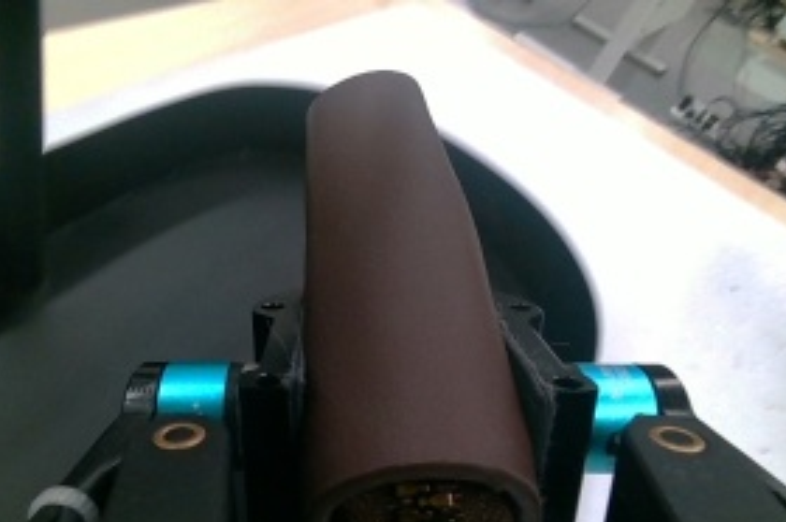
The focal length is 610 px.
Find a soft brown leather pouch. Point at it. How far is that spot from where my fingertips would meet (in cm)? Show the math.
Where the fingertips would meet: at (388, 377), depth ~ 11.4 cm
Soft brown leather pouch: at (422, 464), depth ~ 7.2 cm
Ahead = object depth - fingertip depth = 7.2 - 11.4 = -4.2 cm
Right of the fingertips ~ 0.1 cm
Down from the fingertips ~ 0.8 cm
Straight-line distance = sqrt(ahead**2 + right**2 + down**2) = sqrt((-4.2)**2 + 0.1**2 + 0.8**2) = 4.3 cm
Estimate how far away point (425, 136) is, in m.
0.135
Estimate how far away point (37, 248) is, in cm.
15.8
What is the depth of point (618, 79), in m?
2.468
